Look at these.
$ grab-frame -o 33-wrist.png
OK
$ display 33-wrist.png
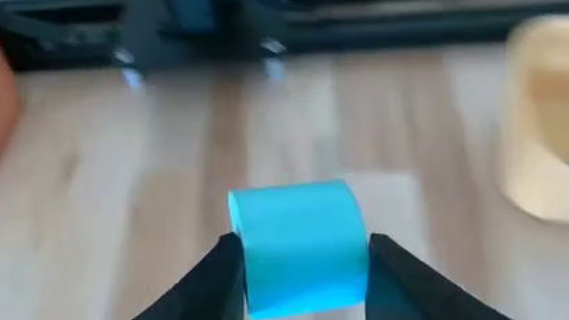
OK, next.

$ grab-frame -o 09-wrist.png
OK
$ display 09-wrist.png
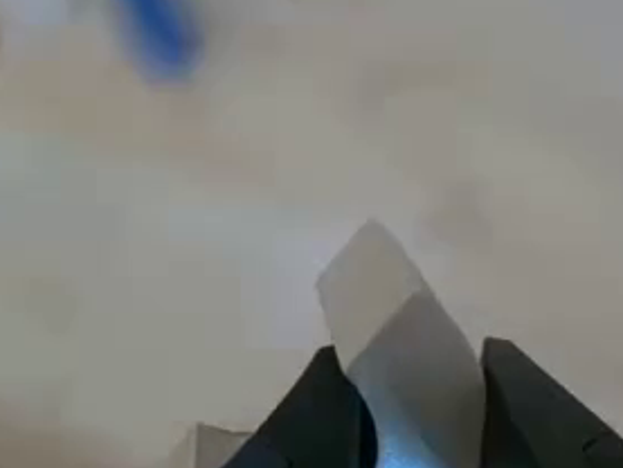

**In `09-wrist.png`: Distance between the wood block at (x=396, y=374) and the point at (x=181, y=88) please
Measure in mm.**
191

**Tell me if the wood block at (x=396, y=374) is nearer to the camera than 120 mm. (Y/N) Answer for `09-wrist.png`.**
Y.

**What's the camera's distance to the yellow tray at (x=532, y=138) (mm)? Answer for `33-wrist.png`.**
234

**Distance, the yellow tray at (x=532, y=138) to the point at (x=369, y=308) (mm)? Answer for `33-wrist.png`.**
179

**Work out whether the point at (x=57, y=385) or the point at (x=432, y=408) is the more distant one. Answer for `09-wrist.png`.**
point at (x=57, y=385)

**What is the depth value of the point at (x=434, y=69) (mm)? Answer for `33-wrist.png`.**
318

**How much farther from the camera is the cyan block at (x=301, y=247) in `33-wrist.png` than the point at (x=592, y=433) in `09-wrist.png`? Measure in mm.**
27

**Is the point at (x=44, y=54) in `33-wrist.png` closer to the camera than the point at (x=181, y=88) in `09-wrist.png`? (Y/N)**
N.

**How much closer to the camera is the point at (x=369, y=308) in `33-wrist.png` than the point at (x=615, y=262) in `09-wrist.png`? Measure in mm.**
124

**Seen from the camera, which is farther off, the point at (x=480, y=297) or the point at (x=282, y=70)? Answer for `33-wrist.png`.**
point at (x=282, y=70)

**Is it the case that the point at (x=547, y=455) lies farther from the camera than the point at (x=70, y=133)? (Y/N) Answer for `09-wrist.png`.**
N.

